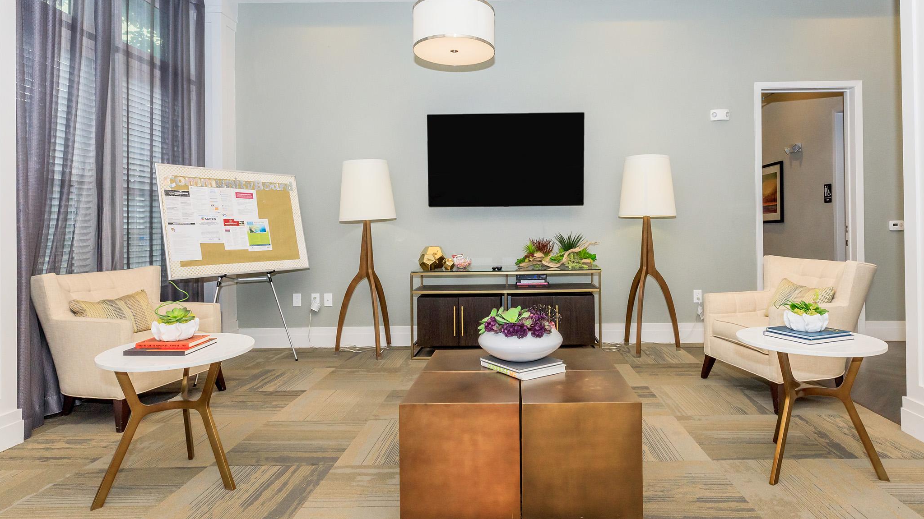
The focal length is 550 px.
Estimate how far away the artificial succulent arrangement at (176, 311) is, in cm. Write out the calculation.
Edge pixels: (172, 281), (172, 324)
Real size ≈ 17.3 cm
Size in pixels = 324 - 281 = 43 px
Distance from the camera = focal length · real size / size in pixels = 550 · 17.3 / 43 = 221.3 cm
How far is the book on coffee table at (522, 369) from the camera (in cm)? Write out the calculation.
Edge pixels: (481, 365), (566, 367)
Real size ≈ 33.5 cm
Size in pixels = √((566 - 481)² + (367 - 365)²) = 85 px
Distance from the camera = focal length · real size / size in pixels = 550 · 33.5 / 85 = 216.8 cm
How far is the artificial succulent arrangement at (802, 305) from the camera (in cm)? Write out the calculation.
Edge pixels: (786, 308), (819, 293)
Real size ≈ 15.2 cm
Size in pixels = √((819 - 786)² + (308 - 293)²) = 36 px
Distance from the camera = focal length · real size / size in pixels = 550 · 15.2 / 36 = 232.2 cm
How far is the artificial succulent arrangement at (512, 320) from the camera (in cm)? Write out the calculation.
Edge pixels: (479, 321), (557, 323)
Real size ≈ 31.3 cm
Size in pixels = √((557 - 479)² + (323 - 321)²) = 78 px
Distance from the camera = focal length · real size / size in pixels = 550 · 31.3 / 78 = 220.7 cm
